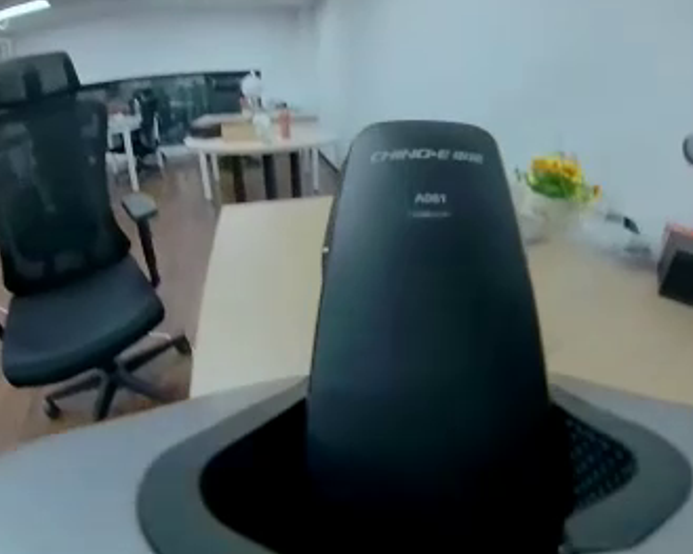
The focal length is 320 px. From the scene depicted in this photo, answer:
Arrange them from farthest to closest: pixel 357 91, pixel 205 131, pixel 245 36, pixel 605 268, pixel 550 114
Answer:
pixel 245 36 > pixel 357 91 > pixel 205 131 > pixel 550 114 > pixel 605 268

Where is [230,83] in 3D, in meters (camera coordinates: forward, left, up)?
(4.528, 1.977, 2.985)

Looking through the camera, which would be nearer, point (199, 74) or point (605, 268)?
point (605, 268)

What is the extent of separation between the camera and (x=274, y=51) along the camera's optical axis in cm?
444.1

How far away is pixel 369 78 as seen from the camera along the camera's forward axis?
7.604ft

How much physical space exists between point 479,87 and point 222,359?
1.360 m

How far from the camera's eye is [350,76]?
2798mm

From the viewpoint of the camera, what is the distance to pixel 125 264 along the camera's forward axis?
1110 mm

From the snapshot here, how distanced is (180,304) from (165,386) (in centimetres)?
59.6

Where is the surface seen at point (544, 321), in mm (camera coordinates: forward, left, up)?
(411, -286, -74)

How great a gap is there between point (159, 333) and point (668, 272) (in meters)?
1.888

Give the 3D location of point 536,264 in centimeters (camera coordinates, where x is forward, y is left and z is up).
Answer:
(54.4, -36.4, 1.7)

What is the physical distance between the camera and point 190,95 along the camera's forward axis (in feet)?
14.634

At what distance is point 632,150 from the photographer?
574 millimetres

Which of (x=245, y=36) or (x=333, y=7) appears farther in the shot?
(x=245, y=36)

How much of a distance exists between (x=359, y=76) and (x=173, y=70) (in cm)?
355.3

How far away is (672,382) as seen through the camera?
270 mm

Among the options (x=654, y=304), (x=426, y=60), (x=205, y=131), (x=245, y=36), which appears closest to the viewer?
(x=654, y=304)

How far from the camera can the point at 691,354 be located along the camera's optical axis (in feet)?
0.956

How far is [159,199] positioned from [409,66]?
9.315ft

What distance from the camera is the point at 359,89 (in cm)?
259.8

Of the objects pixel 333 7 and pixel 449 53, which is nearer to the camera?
pixel 449 53

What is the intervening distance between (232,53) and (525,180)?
5366 millimetres
